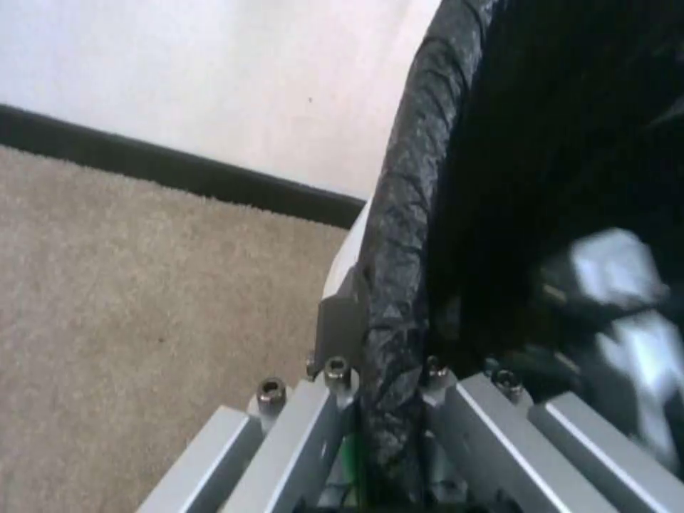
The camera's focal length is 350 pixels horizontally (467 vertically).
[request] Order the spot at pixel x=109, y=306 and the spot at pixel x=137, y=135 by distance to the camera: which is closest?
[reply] the spot at pixel x=109, y=306
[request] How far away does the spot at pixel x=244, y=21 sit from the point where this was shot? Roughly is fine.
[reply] 422 mm
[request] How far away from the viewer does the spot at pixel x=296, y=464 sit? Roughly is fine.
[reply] 73 mm
